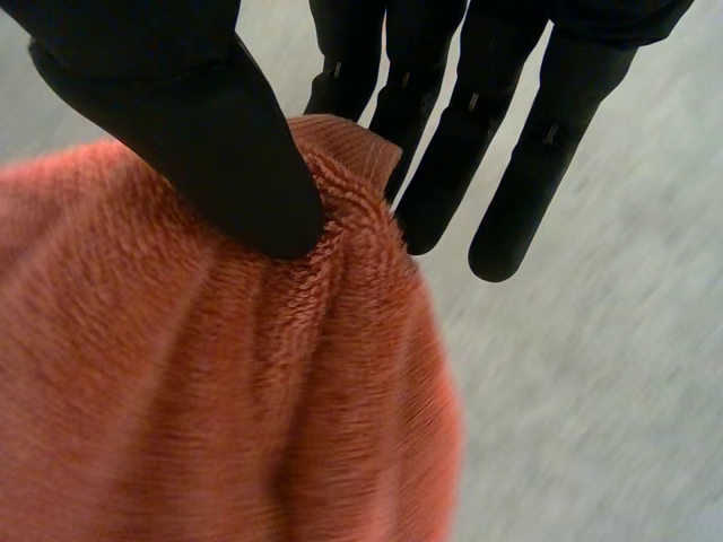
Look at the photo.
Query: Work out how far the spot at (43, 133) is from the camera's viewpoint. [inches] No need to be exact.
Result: Somewhere near 25 in.
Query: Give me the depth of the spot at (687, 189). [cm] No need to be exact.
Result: Looks like 54 cm.
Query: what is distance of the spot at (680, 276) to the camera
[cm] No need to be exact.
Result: Its depth is about 53 cm.
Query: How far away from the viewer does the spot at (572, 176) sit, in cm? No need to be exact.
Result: Looks like 55 cm.
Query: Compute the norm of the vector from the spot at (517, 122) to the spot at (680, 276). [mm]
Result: That's roughly 270 mm.
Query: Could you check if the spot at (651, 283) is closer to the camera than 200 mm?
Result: No.
